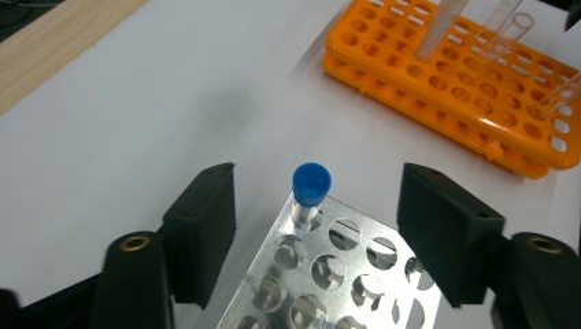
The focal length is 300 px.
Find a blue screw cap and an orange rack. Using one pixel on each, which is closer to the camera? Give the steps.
Blue screw cap: at (311, 177), depth ≈ 12.7 cm
Orange rack: at (469, 103), depth ≈ 26.0 cm
Depths: 12.7 < 26.0
Closer: blue screw cap
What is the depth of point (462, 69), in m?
0.28
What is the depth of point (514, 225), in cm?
26.9
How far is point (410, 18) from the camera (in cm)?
32.6
